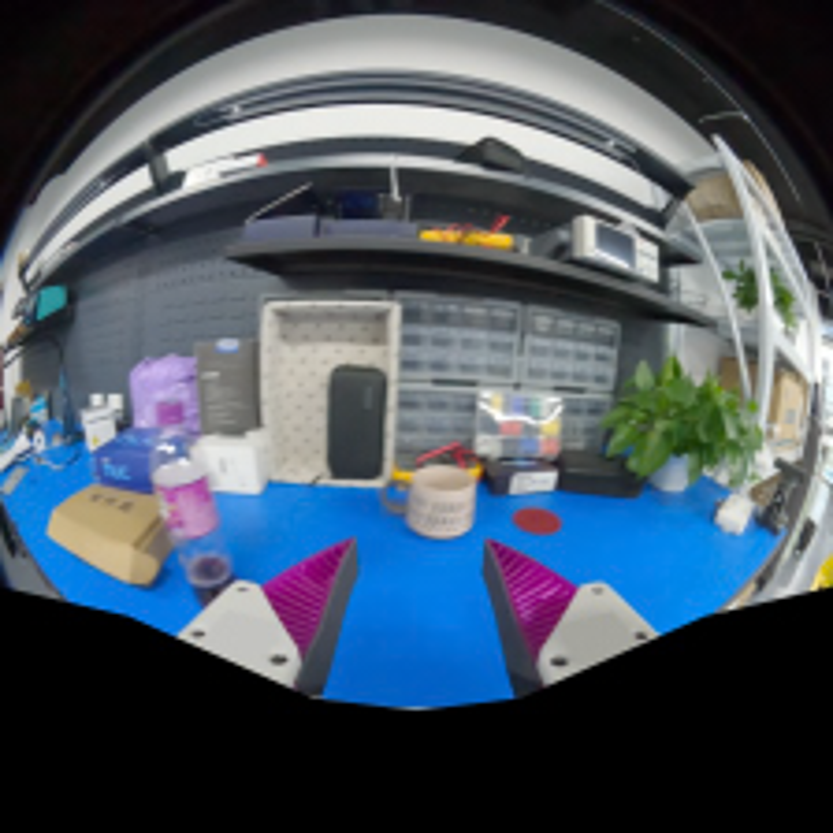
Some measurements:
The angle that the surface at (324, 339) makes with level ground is 90 degrees.
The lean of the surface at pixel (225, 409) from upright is 4 degrees.
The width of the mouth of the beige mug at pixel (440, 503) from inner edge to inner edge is 88mm.
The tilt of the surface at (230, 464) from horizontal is 88 degrees.
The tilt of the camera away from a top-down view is 76 degrees.
